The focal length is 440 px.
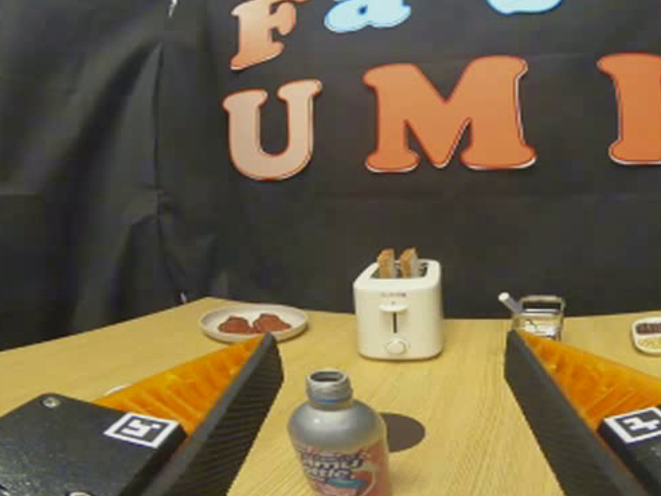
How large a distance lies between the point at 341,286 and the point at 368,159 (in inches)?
14.14

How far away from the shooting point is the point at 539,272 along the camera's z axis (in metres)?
0.867

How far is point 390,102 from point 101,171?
0.797m

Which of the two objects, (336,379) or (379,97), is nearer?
(336,379)

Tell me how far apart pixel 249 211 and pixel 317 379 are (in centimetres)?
89.2

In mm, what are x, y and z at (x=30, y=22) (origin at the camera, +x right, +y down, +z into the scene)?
(-835, -629, 813)

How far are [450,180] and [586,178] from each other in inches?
11.67

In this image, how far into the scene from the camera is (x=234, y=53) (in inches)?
43.41

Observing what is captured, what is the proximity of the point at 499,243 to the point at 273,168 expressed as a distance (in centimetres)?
59.3

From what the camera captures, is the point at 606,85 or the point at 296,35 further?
the point at 296,35

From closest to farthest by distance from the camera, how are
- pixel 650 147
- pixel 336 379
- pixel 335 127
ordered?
pixel 336 379
pixel 650 147
pixel 335 127

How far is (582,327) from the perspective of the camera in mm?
730

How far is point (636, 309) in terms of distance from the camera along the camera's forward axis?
79.0 cm

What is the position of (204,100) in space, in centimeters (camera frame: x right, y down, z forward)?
(-37.1, -47.0, 115.8)

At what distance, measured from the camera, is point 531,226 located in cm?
85.8

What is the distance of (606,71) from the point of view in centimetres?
72.7

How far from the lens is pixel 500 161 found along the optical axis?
864mm

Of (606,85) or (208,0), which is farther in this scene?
(208,0)

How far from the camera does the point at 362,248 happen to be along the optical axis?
103.4 centimetres

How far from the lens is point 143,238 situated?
1.133 meters

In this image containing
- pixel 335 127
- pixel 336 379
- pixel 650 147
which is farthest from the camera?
pixel 335 127

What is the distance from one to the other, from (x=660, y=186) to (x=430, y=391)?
674mm

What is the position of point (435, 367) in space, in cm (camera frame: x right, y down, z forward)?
(16.1, 22.2, 66.5)
